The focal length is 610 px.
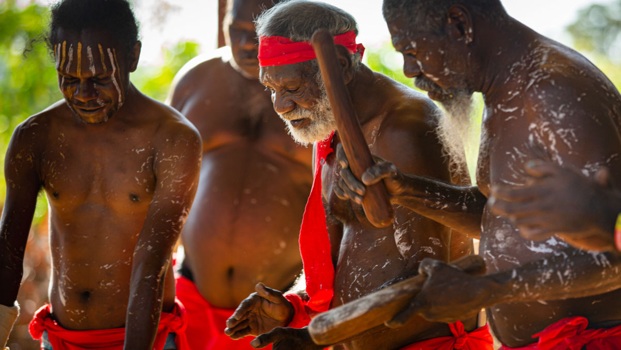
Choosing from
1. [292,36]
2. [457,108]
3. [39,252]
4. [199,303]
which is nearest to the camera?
[457,108]

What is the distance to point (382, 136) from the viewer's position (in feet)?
7.07

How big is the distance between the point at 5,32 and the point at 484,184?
19.6ft

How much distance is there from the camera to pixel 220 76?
3678 millimetres

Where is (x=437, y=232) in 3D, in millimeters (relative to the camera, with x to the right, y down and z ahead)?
(435, 197, 2092)

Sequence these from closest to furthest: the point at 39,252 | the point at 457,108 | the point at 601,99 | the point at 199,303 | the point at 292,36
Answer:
1. the point at 601,99
2. the point at 457,108
3. the point at 292,36
4. the point at 199,303
5. the point at 39,252

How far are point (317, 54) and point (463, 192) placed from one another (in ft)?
2.20

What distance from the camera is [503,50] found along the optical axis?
1.68 meters

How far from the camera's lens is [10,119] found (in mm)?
6289

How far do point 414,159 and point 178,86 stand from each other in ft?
6.64

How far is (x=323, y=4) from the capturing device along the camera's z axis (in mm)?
2387

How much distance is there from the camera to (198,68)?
375cm

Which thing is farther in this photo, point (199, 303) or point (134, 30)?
point (199, 303)

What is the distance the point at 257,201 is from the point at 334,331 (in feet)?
6.85

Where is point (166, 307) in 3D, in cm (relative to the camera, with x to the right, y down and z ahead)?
(-61, 56, 259)

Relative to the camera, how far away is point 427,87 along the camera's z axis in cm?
184

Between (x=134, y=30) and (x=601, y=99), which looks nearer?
(x=601, y=99)

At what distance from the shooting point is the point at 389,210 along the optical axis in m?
1.69

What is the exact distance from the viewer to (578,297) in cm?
147

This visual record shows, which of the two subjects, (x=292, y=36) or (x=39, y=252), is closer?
(x=292, y=36)

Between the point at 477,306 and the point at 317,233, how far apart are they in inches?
40.8

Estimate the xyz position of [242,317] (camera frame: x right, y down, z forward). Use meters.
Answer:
(-0.24, 0.51, 2.18)

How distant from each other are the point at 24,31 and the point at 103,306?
14.2 feet
